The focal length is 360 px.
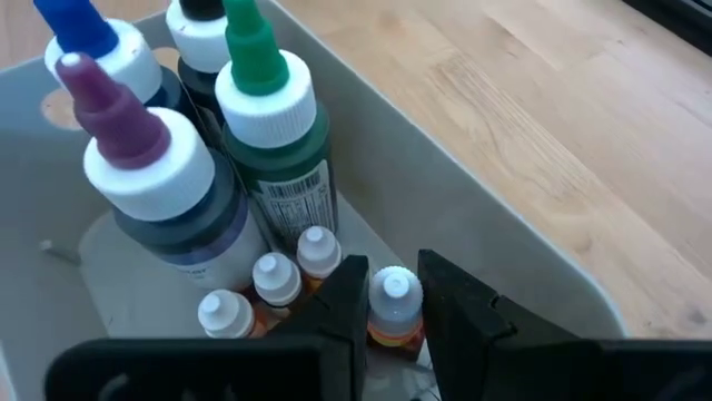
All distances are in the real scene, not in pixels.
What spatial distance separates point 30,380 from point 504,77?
27.7 cm

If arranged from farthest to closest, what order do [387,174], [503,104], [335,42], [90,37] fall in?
[335,42] > [503,104] > [387,174] > [90,37]

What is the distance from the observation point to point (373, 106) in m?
0.131

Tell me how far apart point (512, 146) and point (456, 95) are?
5.0 cm

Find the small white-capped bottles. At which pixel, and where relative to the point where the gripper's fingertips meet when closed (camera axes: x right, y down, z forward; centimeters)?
(276, 277), offset (-3.9, 0.8, 1.6)

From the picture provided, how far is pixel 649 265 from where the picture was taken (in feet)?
0.596

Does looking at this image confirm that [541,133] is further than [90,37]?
Yes

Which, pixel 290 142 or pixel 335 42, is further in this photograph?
pixel 335 42

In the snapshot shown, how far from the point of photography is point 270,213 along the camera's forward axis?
0.443 ft

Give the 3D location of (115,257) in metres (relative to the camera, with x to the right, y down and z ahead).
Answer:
(-0.116, 0.027, 0.172)

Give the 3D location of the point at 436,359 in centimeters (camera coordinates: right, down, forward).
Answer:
(1.9, 3.8, 8.6)

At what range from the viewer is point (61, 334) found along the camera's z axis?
0.424ft

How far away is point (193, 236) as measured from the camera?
4.11 inches

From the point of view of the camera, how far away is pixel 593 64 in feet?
0.838

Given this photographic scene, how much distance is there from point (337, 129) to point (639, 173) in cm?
18.2

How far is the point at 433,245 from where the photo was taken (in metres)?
0.148

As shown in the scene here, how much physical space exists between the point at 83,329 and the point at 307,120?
0.411ft

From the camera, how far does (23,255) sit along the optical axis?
0.448 feet
